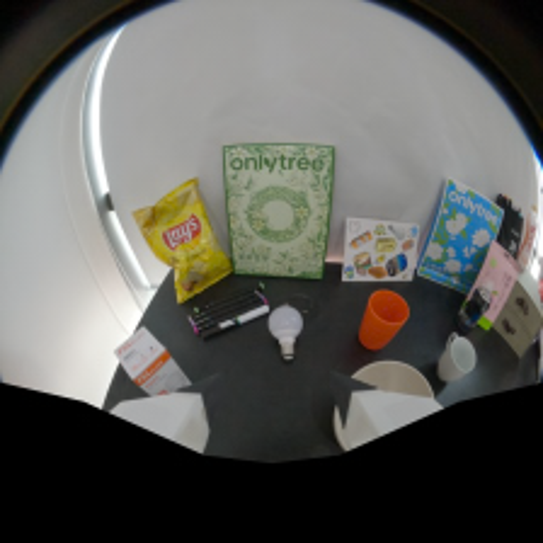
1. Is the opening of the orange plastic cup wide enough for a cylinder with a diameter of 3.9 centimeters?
yes
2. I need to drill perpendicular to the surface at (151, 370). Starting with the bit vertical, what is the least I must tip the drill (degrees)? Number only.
85
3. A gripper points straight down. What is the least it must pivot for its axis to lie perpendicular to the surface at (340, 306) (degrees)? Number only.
0
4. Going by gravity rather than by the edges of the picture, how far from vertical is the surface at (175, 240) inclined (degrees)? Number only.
40
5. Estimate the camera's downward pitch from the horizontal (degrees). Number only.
40
